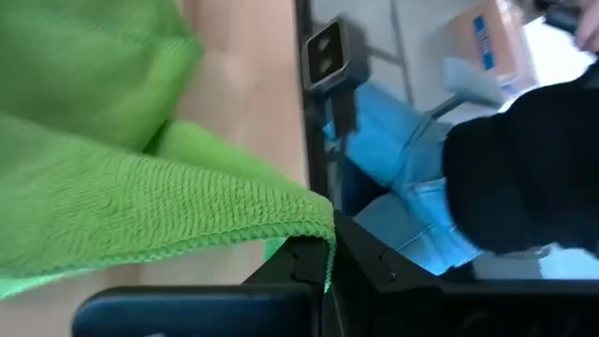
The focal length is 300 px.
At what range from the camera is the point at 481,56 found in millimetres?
2302

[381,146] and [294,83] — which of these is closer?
[294,83]

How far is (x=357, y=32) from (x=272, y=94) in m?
0.08

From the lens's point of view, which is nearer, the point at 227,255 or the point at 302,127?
the point at 227,255

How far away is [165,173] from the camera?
11.4 centimetres

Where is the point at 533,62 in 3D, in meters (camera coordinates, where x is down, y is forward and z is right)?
(-0.756, 2.075, 1.608)

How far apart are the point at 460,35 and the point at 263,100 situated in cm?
279.4

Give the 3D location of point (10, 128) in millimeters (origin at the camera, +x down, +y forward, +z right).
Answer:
(-17, 116, -113)

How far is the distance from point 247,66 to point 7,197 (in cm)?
15.9

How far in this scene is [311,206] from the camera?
0.303ft

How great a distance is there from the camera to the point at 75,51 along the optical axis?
14.8cm

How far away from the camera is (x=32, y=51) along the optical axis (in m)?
0.14

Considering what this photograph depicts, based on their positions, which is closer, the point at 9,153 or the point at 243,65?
the point at 9,153

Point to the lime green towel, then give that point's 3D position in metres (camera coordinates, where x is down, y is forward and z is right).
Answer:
(316, 217), at (0.013, 0.089, 0.004)

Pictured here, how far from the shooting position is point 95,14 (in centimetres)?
15.8

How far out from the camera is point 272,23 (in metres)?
0.25

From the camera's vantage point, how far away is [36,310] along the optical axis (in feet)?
0.42

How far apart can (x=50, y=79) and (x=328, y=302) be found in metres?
0.21
